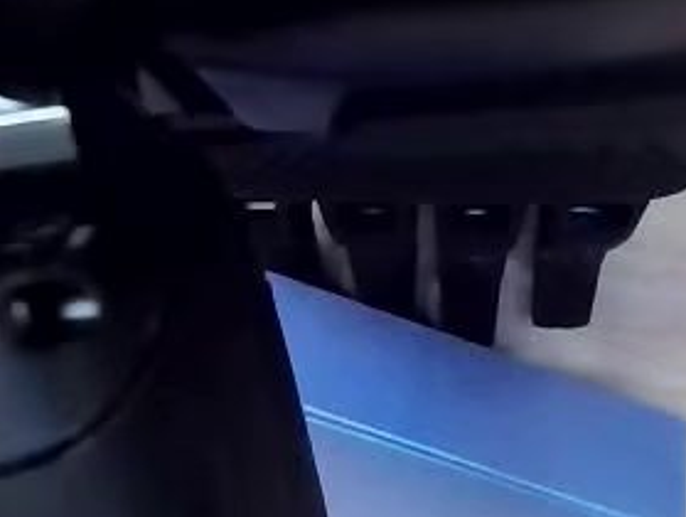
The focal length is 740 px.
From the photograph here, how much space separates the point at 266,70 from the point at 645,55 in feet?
0.083

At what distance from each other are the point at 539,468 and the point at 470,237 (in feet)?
0.166

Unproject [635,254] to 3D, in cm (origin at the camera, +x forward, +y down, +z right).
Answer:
(19.0, -0.1, 7.5)

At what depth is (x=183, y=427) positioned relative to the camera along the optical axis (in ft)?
0.159

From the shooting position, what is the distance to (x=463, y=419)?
152 millimetres

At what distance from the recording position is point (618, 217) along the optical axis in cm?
14.5

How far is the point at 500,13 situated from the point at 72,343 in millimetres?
33

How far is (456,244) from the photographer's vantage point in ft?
0.492

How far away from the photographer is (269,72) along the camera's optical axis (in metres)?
0.054

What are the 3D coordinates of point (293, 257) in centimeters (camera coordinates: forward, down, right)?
(16.0, 0.0, -1.0)

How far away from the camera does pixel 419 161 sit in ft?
0.230

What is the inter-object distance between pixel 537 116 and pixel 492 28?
1.2 cm

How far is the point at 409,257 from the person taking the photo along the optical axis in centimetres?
15.6

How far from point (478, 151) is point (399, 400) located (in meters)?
0.093

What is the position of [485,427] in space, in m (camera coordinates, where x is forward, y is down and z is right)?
(0.152, 0.036, 0.030)

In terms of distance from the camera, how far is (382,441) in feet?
0.479

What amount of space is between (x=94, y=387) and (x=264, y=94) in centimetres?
2.5

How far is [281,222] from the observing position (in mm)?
156
